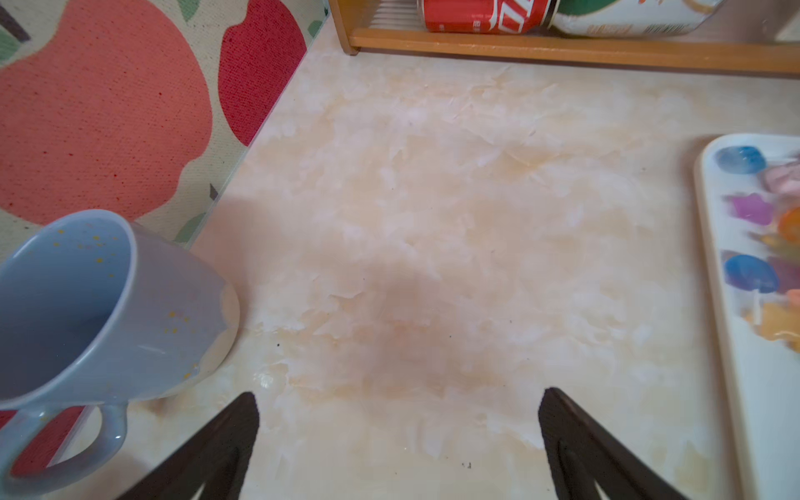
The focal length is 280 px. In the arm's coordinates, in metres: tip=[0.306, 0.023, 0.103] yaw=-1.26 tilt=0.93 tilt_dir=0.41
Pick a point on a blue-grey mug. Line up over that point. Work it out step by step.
Blue-grey mug: at (86, 303)
Going straight down, the gripper lands at: (414, 398)
Gap right in the picture: about -0.204 m
Gap up in the picture: about 0.051 m
Picture right, in the arm's axes = (cos(yaw), sin(yaw)) = (cos(-1.26), sin(-1.26)) = (0.306, -0.952)
Picture up, in the arm's axes = (-sin(yaw), cos(yaw)) = (0.952, 0.306)
Move = gap right * picture right + gap up * picture up = -0.204 * (0.306, -0.952) + 0.051 * (0.952, 0.306) = (-0.014, 0.210) m
Goal = tip + move = (0.306, 0.023) + (-0.014, 0.210) = (0.292, 0.233) m
Length of the move = sqrt((-0.014)^2 + 0.210^2) = 0.210 m
Lined up before moving (within 0.02 m)? 0.210 >= 0.02, so no
